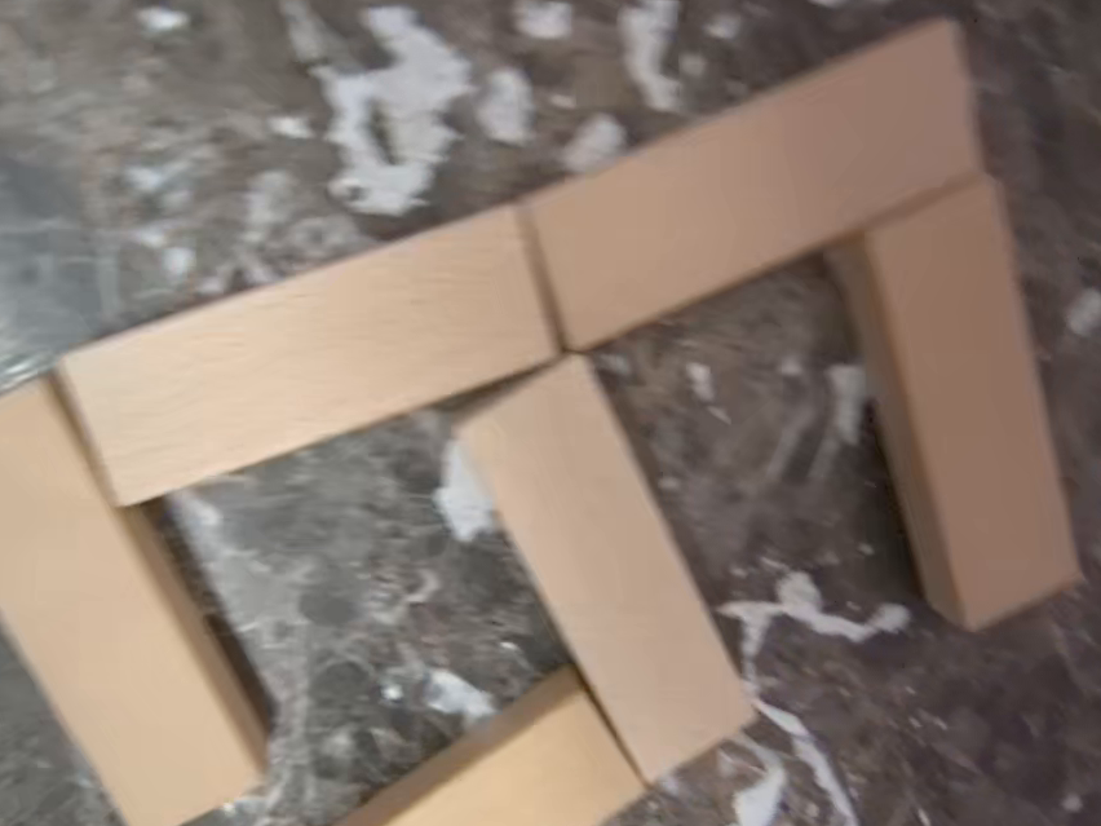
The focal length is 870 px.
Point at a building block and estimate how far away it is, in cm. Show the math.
Pixel: (548, 447)
Endpoints: (514, 385), (706, 748)
Size in the image = √((706 − 514)² + (748 − 385)²) = 411 px
Physical size ≈ 9.0 cm
Distance from the camera = focal length × physical size ÷ size in the image = 870 × 9.0 ÷ 411 = 19.1 cm
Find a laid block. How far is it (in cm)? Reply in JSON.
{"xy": [66, 560], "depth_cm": 17.0}
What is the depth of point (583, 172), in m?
0.179
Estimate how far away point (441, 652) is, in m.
0.200
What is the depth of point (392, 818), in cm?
19.3
